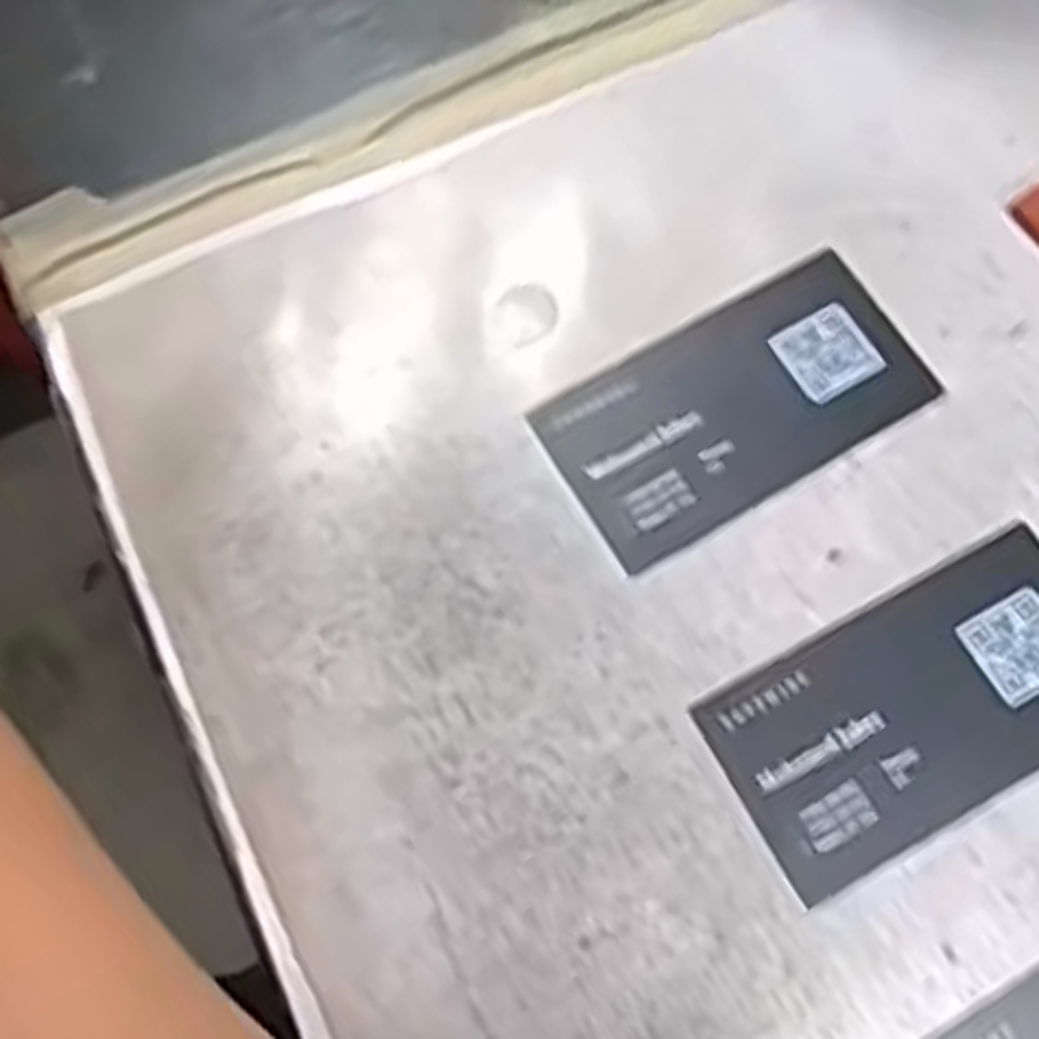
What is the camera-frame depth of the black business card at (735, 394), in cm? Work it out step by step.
Opposite edges: (577, 501), (887, 317)
Physical size across the view ~ 8.6 cm
Size in the image = sqrt((887 - 577)**2 + (501 - 317)**2) = 360 px
Focal length ~ 1490 px
Depth = focal length * physical size / size in the image = 1490 * 8.6 / 360 = 35.6 cm
